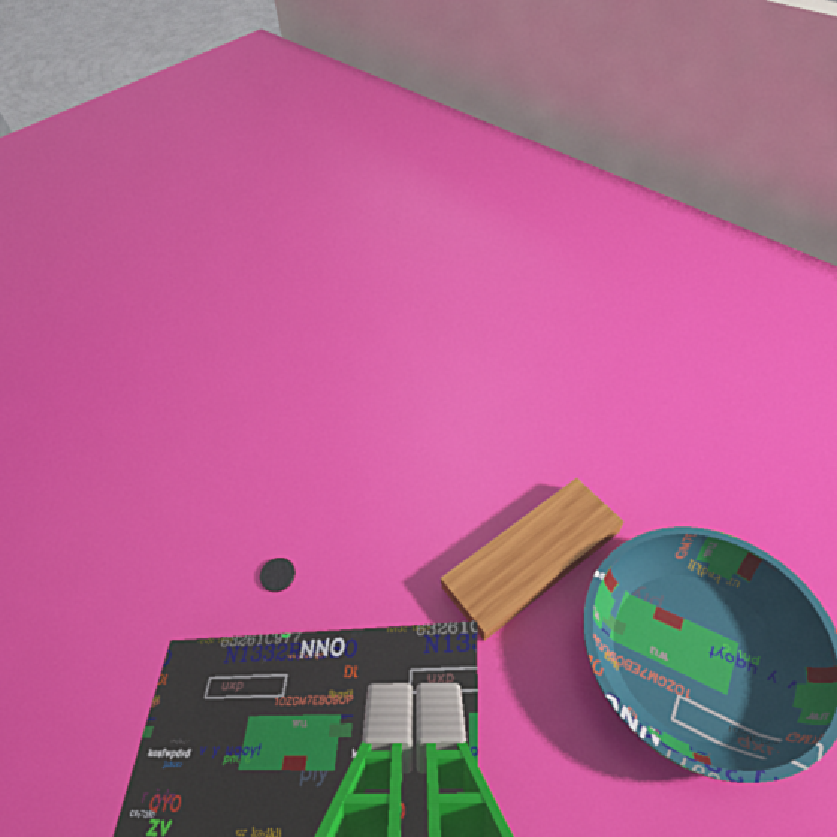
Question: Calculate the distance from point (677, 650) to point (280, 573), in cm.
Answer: Around 19.2cm.

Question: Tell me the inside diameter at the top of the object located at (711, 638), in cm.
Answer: Around 9.8cm.

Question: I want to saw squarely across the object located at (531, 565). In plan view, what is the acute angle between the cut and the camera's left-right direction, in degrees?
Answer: Around 58°.

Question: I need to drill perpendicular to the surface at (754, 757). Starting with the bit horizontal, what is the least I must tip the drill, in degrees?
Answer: Around 39°.

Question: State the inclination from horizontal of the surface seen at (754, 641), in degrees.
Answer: Around 0°.

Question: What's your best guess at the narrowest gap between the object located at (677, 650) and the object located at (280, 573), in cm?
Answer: Around 14.1cm.

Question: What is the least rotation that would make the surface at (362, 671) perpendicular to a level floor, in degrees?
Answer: Around 74°.

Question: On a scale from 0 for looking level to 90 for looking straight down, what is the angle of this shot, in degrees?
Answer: Around 53°.

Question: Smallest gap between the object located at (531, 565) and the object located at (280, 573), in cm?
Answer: Around 7.4cm.

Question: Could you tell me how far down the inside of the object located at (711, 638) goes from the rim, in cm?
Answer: Around 2.0cm.

